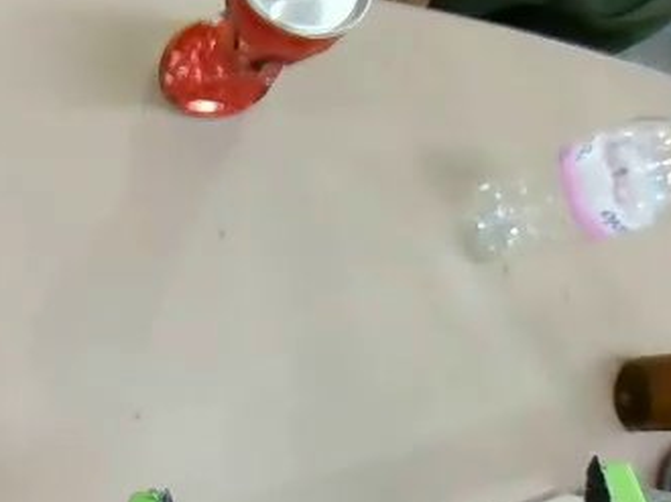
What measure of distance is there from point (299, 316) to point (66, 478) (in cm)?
14.1

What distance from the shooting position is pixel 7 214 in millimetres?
296

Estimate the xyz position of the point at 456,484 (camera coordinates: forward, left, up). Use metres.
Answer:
(0.406, -0.072, -0.133)

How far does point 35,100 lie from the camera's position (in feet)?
1.026

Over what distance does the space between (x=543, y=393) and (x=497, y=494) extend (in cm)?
7.7

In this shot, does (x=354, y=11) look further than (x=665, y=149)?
No

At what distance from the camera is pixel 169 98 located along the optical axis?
0.340 meters

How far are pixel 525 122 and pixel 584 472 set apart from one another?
245 mm

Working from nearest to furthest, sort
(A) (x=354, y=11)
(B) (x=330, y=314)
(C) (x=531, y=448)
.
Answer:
1. (A) (x=354, y=11)
2. (B) (x=330, y=314)
3. (C) (x=531, y=448)

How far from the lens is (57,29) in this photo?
0.326m

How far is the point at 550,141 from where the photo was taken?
520 millimetres

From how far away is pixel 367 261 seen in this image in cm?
40.1

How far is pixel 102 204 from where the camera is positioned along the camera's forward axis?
12.70 inches

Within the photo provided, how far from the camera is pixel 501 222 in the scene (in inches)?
16.92

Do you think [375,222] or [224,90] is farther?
[375,222]

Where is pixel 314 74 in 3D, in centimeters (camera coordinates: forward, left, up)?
(40.9, 1.1, 10.0)

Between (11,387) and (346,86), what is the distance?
249mm

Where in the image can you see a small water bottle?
(606,175)
